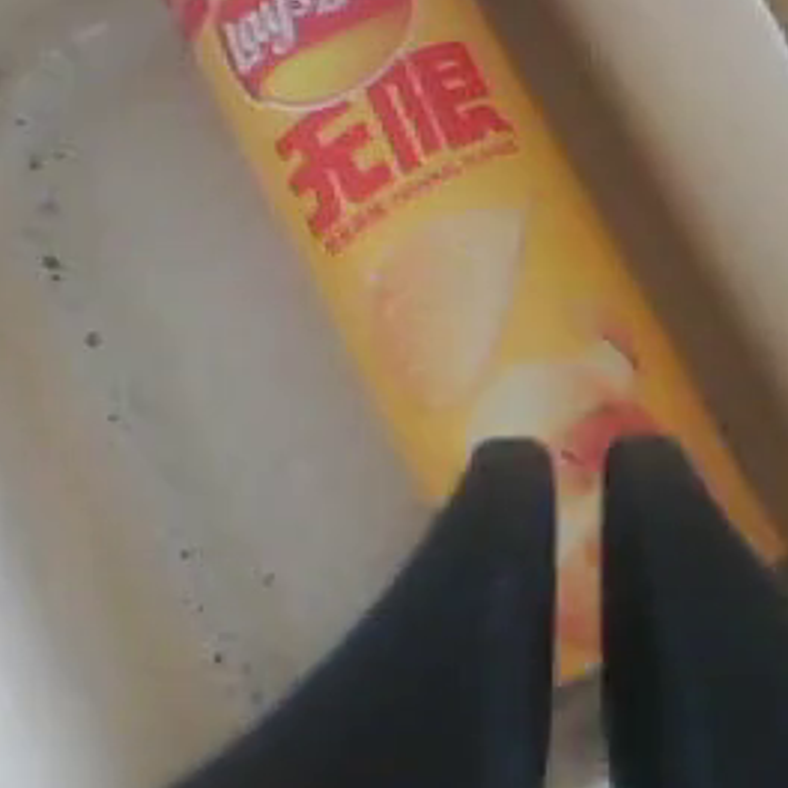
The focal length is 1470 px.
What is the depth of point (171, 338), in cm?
39.7
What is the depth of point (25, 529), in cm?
30.6
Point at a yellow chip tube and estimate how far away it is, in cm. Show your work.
Location: (392, 150)
Opposite edges: (322, 294), (570, 161)
Span in pixels = √((570 − 322)² + (294 − 161)²) = 281 px
True span ≈ 6.2 cm
Depth = focal length × true span ÷ span in pixels = 1470 × 6.2 ÷ 281 = 32.4 cm
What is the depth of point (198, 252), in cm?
40.2
